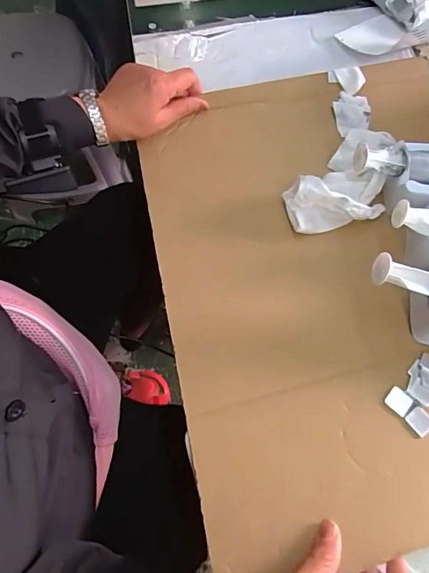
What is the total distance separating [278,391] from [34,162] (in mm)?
353

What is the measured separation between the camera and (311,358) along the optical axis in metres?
0.42

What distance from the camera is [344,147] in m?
0.48

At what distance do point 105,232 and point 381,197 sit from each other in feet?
1.80

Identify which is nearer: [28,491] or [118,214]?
[28,491]

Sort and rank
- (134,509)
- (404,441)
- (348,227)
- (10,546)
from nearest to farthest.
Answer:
(10,546)
(404,441)
(348,227)
(134,509)

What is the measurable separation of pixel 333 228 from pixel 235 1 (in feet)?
1.32

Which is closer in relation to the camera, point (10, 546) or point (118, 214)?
point (10, 546)

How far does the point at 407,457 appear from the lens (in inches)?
14.47

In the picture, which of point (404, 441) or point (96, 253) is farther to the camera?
point (96, 253)

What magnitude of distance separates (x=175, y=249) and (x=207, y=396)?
0.15 meters

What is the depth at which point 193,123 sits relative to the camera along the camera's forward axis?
0.50 metres

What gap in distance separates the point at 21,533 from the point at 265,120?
1.507 ft

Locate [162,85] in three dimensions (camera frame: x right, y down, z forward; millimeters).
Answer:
(-59, -226, 441)

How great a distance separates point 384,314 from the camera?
42.9 centimetres

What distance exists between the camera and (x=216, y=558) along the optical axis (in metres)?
0.34

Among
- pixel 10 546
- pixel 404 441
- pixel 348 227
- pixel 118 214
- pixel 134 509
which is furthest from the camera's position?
pixel 118 214

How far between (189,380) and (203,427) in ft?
0.14

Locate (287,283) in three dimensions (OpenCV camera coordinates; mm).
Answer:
(79, -5, 444)

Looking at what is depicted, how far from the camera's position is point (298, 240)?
1.504ft

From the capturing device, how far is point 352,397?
399mm

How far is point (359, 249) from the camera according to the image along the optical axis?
1.495 ft

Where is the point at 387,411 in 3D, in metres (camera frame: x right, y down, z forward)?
(0.161, 0.113, 0.389)
